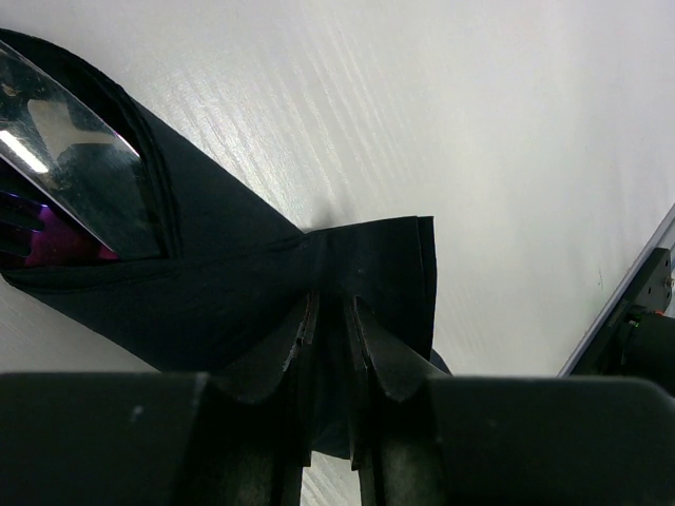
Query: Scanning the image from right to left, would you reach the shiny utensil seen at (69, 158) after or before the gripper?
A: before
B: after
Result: B
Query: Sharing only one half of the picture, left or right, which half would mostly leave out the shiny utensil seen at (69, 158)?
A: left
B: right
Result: B
